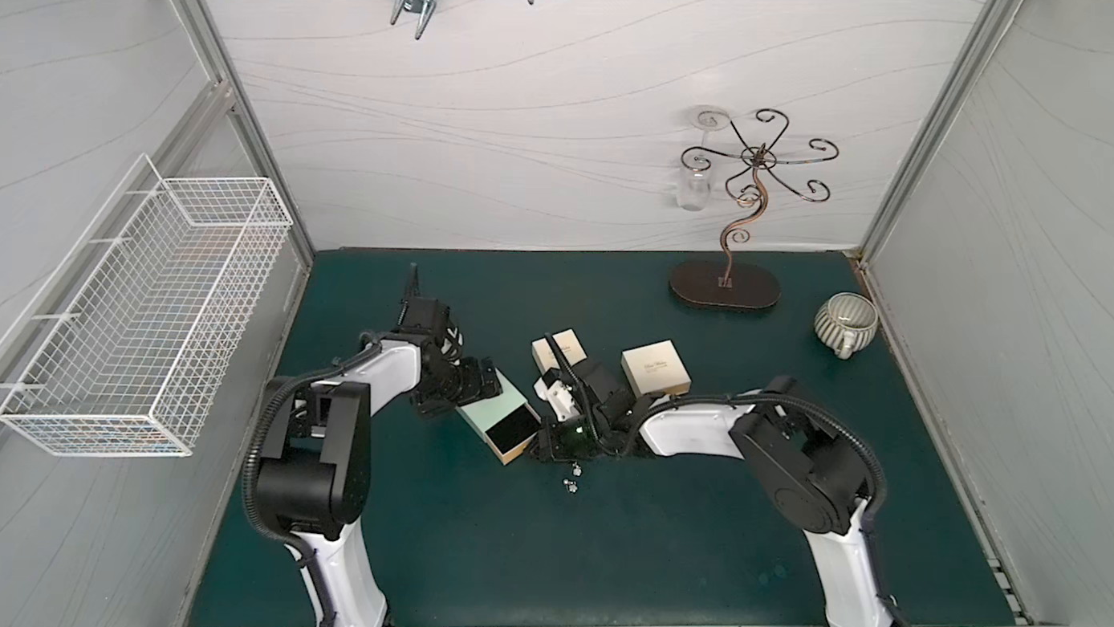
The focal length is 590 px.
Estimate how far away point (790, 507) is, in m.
0.55
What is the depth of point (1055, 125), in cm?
81.5
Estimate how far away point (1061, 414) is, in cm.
79.1
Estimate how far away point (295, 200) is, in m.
1.16
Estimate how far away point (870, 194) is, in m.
1.16
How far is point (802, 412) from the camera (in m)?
0.58
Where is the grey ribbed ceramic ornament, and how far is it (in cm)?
(848, 320), 110.9 cm
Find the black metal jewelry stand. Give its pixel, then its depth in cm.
(751, 287), 117.3 cm
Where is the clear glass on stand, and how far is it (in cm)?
(694, 176), 105.4 cm
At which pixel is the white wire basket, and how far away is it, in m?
(192, 266), 0.772 m
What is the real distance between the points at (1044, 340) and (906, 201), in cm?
40.5
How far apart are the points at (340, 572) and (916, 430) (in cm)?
92.4
